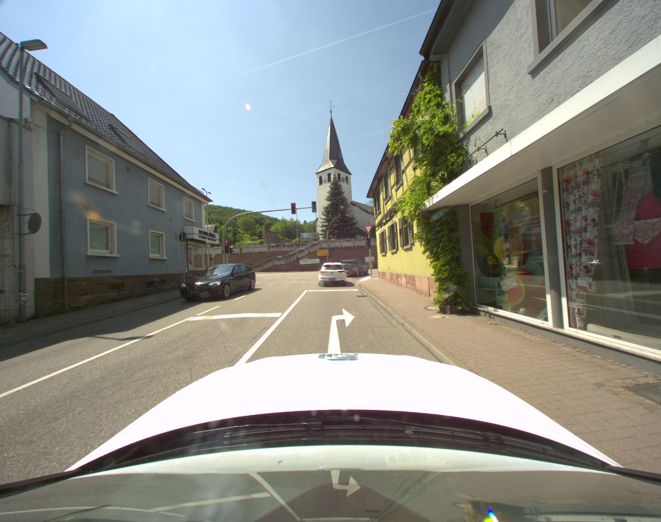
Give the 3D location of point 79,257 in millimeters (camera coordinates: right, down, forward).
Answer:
(-9323, -59, 9039)

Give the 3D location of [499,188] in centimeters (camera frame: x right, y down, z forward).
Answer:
(320, -137, 483)

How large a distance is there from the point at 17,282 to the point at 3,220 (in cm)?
180

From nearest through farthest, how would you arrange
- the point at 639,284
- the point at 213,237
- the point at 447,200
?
the point at 639,284 < the point at 447,200 < the point at 213,237

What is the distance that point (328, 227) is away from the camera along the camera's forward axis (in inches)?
1981

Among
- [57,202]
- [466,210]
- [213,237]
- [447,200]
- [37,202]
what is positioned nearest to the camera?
[447,200]

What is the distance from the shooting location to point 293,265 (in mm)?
43949

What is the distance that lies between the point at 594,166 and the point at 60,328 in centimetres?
1145

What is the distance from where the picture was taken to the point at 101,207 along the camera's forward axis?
32.9ft

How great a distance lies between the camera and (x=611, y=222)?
3384 millimetres

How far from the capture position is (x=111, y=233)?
10.6 m

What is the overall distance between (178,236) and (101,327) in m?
9.80

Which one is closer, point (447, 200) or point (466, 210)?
point (447, 200)

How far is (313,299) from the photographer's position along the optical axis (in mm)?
9850

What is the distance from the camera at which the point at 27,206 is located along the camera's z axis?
7.30m

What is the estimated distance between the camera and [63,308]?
326 inches

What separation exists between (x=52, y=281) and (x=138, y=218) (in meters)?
4.88

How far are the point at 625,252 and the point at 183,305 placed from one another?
1177 centimetres

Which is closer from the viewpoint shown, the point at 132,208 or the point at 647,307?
the point at 647,307

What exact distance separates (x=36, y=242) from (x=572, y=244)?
43.4ft

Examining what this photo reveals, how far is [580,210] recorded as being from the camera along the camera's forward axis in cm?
412

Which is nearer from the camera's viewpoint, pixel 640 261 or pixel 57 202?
pixel 640 261

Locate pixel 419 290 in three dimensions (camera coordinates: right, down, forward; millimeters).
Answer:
(3268, 1178, 9595)
